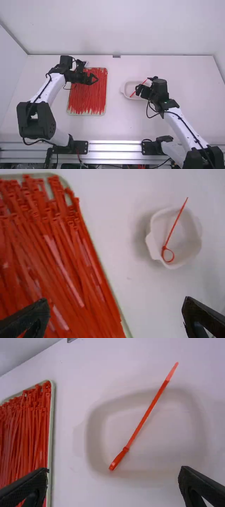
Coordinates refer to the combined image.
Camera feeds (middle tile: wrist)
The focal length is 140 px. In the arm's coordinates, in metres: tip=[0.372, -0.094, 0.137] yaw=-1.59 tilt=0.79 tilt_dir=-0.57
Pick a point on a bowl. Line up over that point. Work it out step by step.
Bowl: at (191, 244)
Spot straight below the gripper: (73, 292)
Gap right in the picture ~ 0.339 m
Gap up in the picture ~ 0.125 m
Picture right, in the arm's axes = (cos(yaw), sin(yaw)) = (cos(-1.59), sin(-1.59)) = (-0.019, -1.000)
Picture up, in the arm's axes = (-sin(yaw), cos(yaw)) = (1.000, -0.019)
Move = gap right * picture right + gap up * picture up = 0.339 * (-0.019, -1.000) + 0.125 * (1.000, -0.019) = (0.119, -0.341) m
Target = tip + move = (0.372, -0.094) + (0.119, -0.341) = (0.491, -0.435) m
Distance to move = sqrt(0.119**2 + (-0.341)**2) = 0.361 m
Lined up to begin with (within 0.02 m)? 0.361 >= 0.02, so no
